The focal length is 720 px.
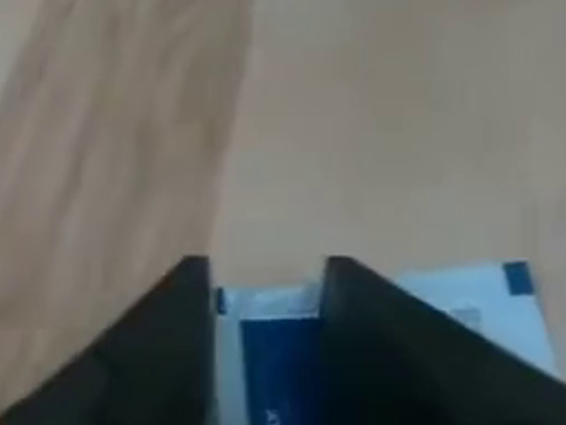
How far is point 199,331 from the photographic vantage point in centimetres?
8.4

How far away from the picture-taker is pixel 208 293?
0.305 feet

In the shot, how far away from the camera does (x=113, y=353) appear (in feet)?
0.240

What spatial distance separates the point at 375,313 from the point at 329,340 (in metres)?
0.018

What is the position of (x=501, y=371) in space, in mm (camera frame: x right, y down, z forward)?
(21, 15, 73)

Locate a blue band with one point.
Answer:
[265,364]

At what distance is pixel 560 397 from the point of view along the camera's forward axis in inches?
2.72

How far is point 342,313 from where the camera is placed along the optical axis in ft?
0.314

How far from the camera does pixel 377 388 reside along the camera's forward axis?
0.279ft

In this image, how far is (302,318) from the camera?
11.0cm

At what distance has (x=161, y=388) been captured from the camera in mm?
67

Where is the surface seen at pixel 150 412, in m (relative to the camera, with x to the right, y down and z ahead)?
(-0.011, 0.017, 0.062)
